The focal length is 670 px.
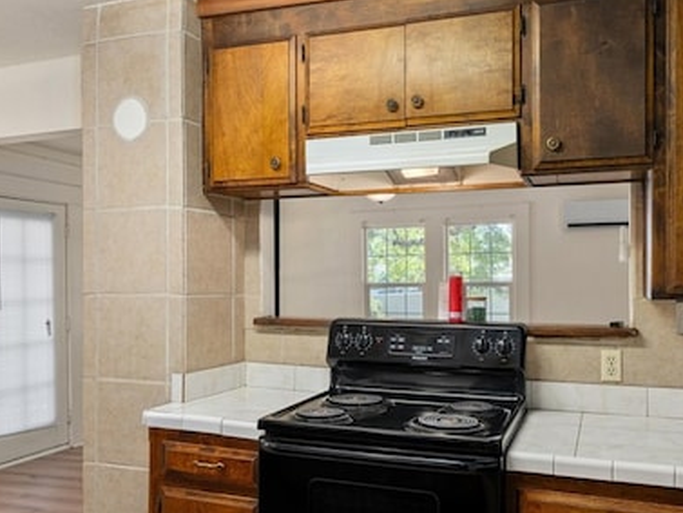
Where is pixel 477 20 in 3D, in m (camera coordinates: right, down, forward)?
(0.44, -0.76, 2.16)

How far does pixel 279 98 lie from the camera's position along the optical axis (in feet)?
7.89

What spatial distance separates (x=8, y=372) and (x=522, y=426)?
4247 millimetres

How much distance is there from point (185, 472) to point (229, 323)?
2.22ft

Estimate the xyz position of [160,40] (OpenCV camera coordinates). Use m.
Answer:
(-0.66, -0.79, 2.51)

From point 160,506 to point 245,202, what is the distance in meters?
1.23

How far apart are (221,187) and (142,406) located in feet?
2.84

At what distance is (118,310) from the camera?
254cm

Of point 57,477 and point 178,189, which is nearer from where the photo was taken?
point 178,189

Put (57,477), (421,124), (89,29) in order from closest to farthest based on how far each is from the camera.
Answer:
1. (421,124)
2. (89,29)
3. (57,477)

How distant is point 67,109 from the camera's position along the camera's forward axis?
3.18 metres

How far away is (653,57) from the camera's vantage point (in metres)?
1.95

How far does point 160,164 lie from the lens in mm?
2489

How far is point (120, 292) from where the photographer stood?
254 cm

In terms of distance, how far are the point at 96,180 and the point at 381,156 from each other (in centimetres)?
114

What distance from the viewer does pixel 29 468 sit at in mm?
4906

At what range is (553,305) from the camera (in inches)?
192

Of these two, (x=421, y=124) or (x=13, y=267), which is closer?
(x=421, y=124)

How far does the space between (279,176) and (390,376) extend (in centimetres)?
83

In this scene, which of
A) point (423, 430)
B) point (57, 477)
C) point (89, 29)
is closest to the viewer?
point (423, 430)

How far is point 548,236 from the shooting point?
487 centimetres

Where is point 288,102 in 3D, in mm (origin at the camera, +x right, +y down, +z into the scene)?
(-184, -543, 2390)

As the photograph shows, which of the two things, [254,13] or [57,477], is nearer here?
[254,13]
